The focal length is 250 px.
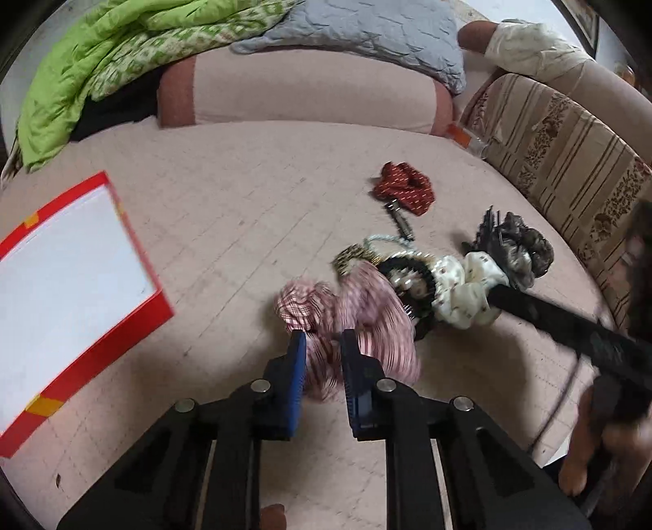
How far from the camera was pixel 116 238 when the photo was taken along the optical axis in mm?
182

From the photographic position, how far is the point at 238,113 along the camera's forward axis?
0.444m

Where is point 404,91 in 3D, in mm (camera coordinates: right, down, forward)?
(207, -472, 501)

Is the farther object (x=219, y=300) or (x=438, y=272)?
(x=438, y=272)

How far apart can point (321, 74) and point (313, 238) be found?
46.1 cm

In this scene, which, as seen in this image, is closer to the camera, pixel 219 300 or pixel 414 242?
pixel 219 300

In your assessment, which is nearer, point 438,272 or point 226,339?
point 226,339

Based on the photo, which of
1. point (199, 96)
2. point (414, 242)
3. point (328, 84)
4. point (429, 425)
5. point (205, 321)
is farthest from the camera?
point (328, 84)

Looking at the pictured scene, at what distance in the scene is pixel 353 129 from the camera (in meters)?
0.480

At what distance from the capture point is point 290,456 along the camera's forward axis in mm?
115

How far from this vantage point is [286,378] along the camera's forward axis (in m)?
0.081

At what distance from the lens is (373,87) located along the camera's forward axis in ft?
1.574

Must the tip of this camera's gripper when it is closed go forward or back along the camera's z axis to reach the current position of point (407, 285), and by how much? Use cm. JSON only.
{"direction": "forward", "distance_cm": 5.7}

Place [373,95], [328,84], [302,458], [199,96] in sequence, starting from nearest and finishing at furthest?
[302,458] < [199,96] < [328,84] < [373,95]

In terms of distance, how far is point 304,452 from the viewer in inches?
4.63

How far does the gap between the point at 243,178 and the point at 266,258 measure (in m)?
0.136

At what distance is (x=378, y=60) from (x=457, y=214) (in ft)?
1.573

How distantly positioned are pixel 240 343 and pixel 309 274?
80 millimetres

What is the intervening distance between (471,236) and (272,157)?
0.297m

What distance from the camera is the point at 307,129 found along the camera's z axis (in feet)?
1.431

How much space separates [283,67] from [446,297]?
1.800ft

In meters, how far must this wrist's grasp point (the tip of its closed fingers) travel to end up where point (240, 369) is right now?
0.062

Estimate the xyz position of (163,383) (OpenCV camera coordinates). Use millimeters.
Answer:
(-103, 71, 125)

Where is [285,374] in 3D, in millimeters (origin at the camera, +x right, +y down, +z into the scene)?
(-14, 36, 83)

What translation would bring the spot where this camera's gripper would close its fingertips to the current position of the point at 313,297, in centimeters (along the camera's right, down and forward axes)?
(-0.6, -2.1, 1.8)

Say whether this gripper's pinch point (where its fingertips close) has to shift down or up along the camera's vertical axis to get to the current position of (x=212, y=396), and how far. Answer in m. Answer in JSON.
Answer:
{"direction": "down", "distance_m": 0.041}

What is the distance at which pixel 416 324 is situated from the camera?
18.5cm
